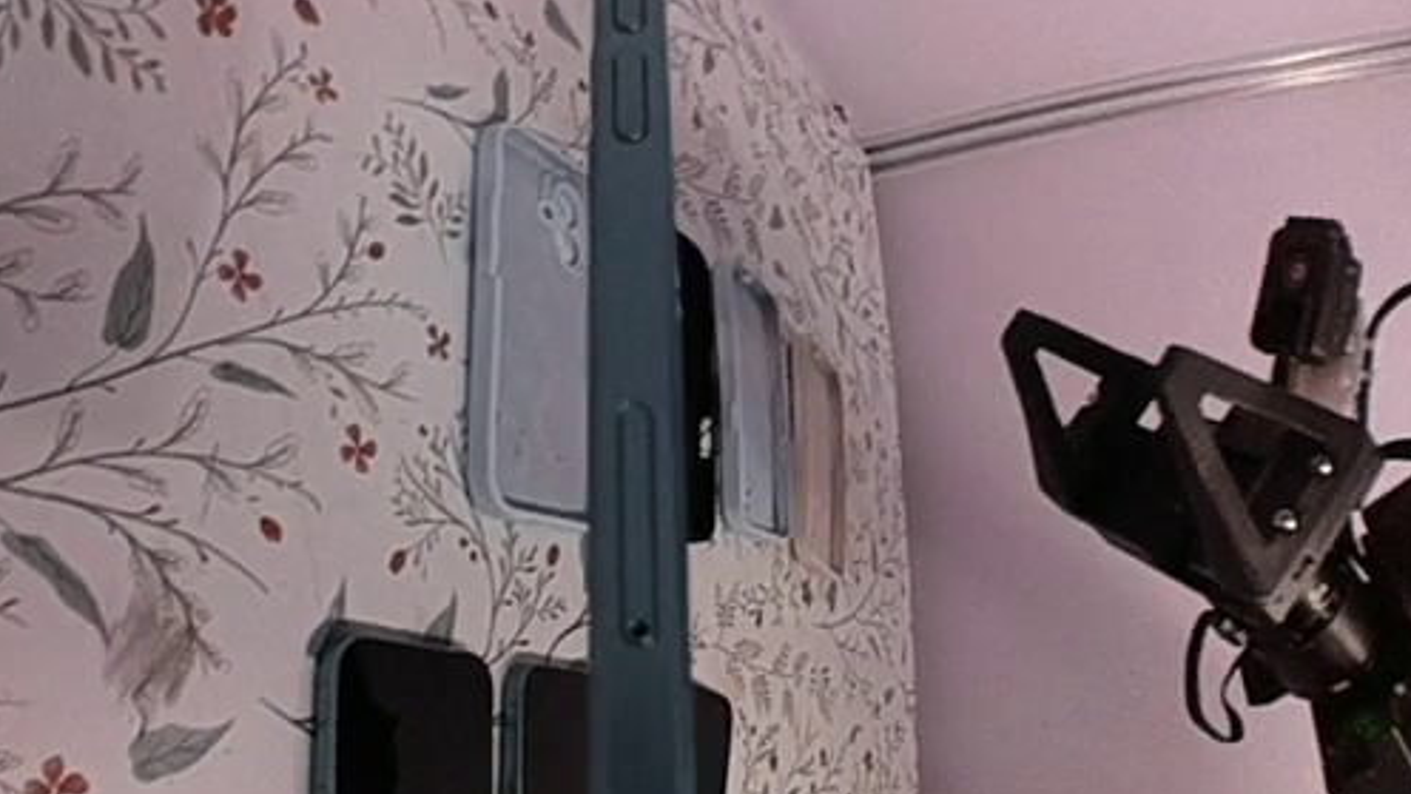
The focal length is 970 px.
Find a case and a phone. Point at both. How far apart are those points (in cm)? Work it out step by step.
Case: pixel (749, 334), depth ≈ 55.3 cm
Phone: pixel (402, 761), depth ≈ 26.1 cm
Difference across the image ≈ 19.9 cm
Depth difference = 55.3 − 26.1 = 29.2 cm
Distance = √(difference across the image² + depth difference²) = √(19.9² + 29.2²) = 35.3 cm
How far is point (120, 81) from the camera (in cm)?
21.4
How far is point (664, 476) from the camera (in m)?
0.079
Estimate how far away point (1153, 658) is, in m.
0.741
